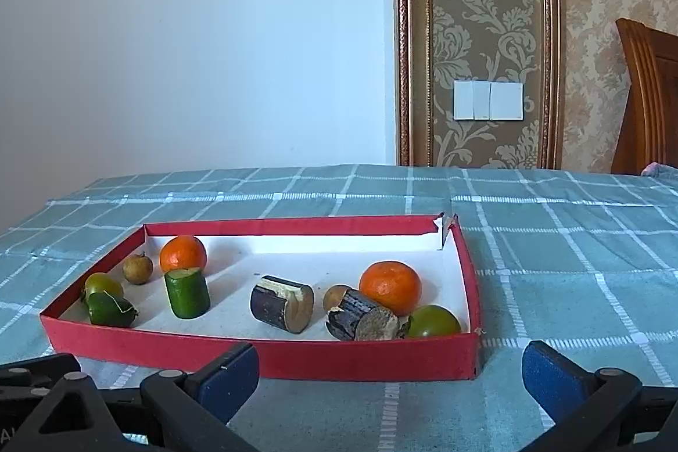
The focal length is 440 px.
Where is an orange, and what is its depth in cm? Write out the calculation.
Position in the image: (387, 282)
Opposite edges: (367, 268), (418, 300)
Size in the image = √((418 - 367)² + (300 - 268)²) = 60 px
Physical size ≈ 4.3 cm
Distance from the camera = focal length × physical size / size in the image = 440 × 4.3 / 60 = 31.5 cm
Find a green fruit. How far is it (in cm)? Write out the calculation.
Position in the image: (429, 321)
Opposite edges: (408, 322), (456, 318)
Size in the image = √((456 - 408)² + (322 - 318)²) = 48 px
Physical size ≈ 2.9 cm
Distance from the camera = focal length × physical size / size in the image = 440 × 2.9 / 48 = 26.6 cm
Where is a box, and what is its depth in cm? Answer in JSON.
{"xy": [319, 253], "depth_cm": 40.5}
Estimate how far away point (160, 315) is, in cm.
30.7
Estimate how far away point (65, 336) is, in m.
0.242
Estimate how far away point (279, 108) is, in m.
0.923
